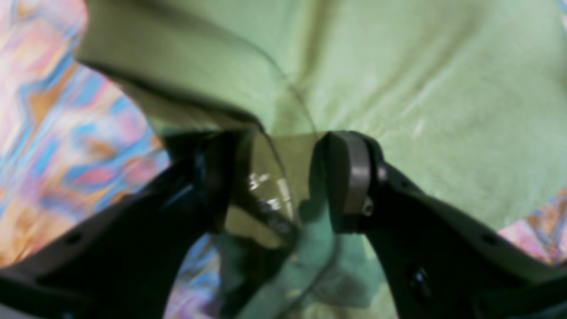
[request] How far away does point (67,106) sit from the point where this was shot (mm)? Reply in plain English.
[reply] Depth: 116 millimetres.
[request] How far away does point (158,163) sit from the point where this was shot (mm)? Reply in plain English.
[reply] Depth: 128 millimetres.
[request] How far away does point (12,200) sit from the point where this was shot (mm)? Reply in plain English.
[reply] Depth: 116 millimetres.
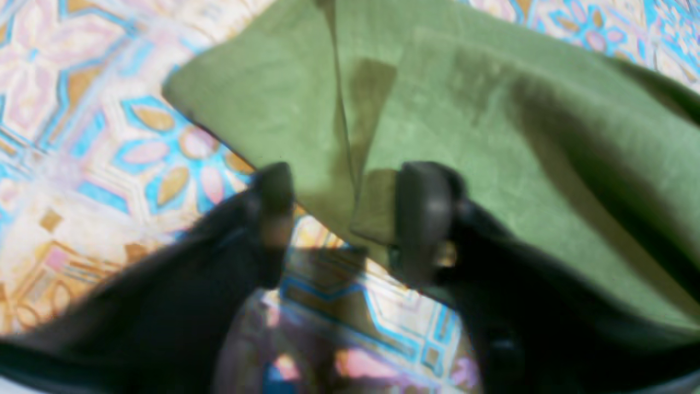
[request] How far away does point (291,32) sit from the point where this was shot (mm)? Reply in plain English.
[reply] Depth: 145 millimetres.
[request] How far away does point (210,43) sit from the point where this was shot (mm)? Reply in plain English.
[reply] Depth: 142 millimetres.
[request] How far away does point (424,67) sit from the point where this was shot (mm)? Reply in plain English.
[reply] Depth: 141 millimetres.
